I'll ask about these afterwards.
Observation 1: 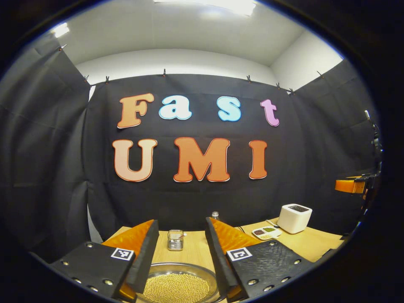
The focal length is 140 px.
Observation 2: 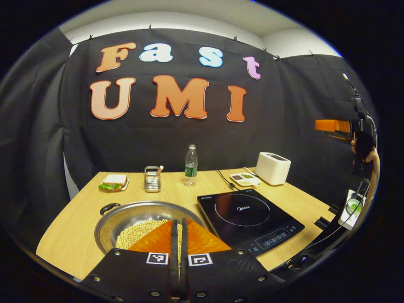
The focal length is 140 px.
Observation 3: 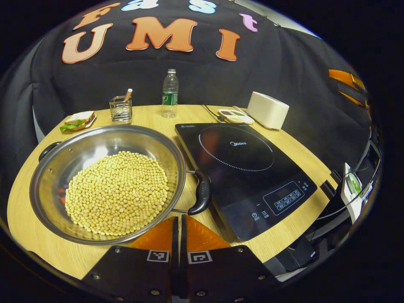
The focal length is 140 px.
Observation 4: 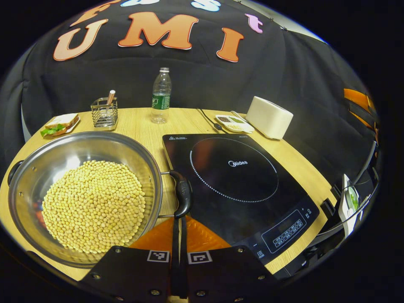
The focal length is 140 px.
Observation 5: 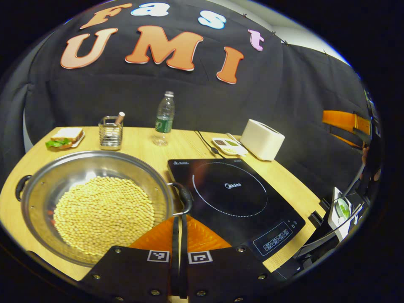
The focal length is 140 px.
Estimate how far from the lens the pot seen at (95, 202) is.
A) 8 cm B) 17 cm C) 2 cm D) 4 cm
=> B
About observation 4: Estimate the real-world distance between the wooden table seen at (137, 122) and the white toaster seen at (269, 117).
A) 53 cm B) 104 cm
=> A
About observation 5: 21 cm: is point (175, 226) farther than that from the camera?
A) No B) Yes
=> A
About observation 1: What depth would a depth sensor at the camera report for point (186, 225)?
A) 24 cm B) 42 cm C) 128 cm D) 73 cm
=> D
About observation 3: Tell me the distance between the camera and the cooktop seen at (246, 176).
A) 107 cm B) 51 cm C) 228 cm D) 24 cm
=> D
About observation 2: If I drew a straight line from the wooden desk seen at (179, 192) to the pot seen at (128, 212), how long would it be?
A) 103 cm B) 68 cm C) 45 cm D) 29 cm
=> D
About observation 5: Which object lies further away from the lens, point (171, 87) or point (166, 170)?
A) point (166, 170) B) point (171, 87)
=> B
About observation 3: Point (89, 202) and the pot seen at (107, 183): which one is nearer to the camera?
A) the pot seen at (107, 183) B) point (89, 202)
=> B
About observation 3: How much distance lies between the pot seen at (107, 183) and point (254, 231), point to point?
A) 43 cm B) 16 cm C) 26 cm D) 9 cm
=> C
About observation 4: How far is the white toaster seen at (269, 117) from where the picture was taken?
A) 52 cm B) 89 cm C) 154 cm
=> A
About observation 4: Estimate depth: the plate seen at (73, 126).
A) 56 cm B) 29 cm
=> B
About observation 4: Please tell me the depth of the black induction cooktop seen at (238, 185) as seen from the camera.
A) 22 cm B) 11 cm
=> A
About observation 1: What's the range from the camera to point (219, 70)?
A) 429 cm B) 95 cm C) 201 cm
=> B
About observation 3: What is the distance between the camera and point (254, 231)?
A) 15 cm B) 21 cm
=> A
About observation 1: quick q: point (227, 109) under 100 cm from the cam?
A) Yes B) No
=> A
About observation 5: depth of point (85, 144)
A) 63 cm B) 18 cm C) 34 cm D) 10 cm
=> C
